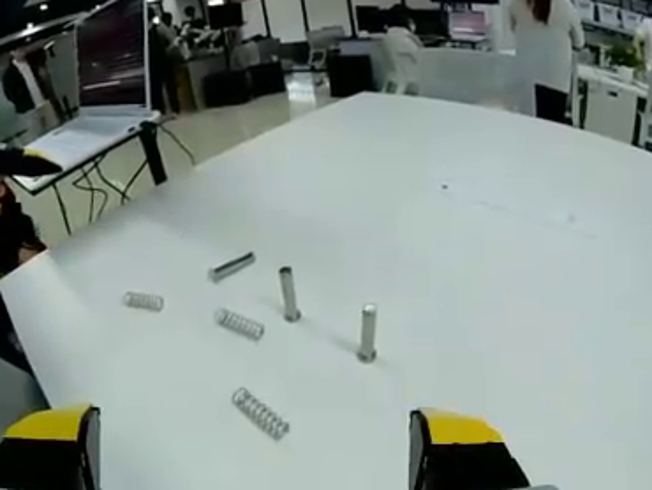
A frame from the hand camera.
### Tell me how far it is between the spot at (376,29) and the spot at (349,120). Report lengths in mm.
4596 millimetres

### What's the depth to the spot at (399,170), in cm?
63.6 centimetres

